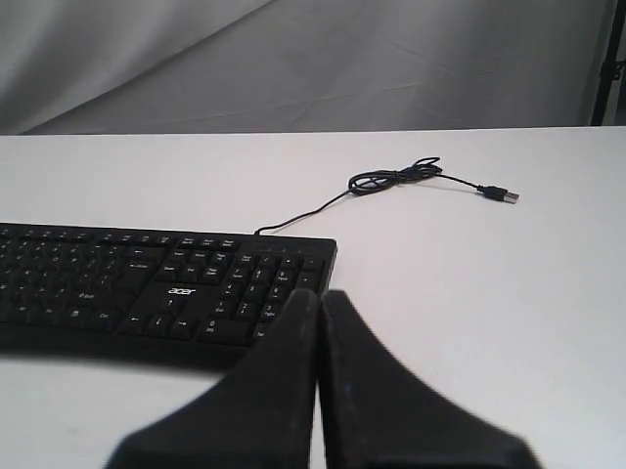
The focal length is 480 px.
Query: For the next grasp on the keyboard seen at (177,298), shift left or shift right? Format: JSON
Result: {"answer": "left"}
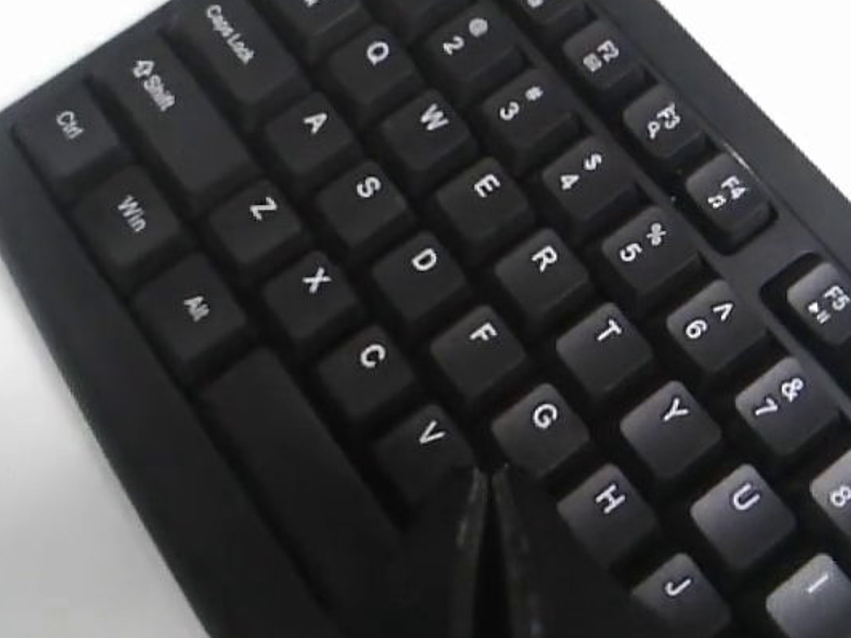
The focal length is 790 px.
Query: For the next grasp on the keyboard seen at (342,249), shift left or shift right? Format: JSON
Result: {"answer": "left"}
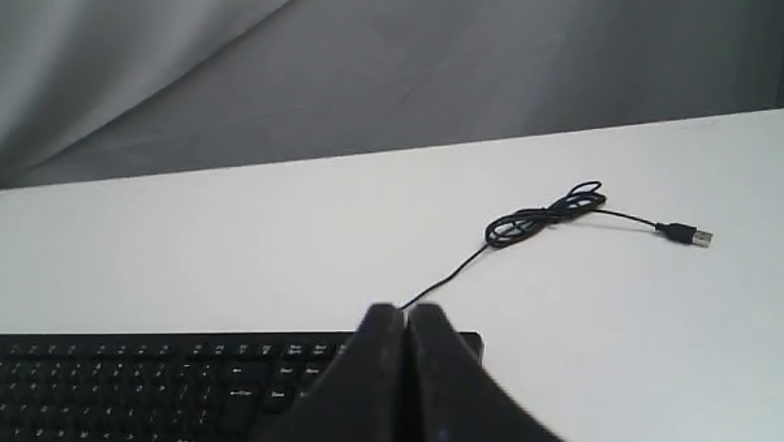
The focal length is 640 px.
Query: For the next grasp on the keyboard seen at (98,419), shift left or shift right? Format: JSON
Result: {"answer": "left"}
